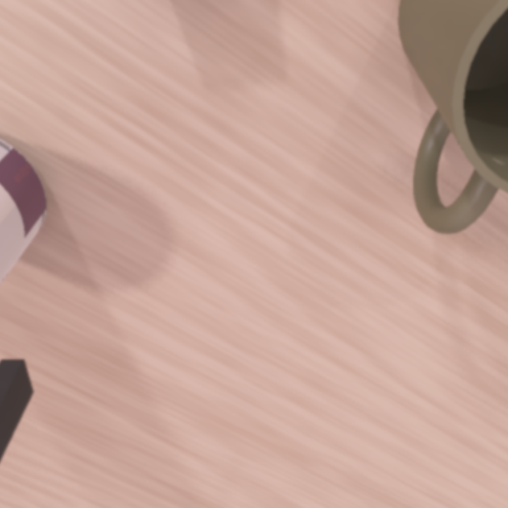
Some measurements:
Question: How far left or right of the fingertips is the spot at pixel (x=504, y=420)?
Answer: 12.9 cm to the right

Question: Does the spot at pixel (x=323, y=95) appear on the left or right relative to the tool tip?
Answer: right

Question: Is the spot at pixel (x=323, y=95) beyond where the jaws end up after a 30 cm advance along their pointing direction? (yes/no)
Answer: no

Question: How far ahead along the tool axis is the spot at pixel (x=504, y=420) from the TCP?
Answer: 17.5 cm

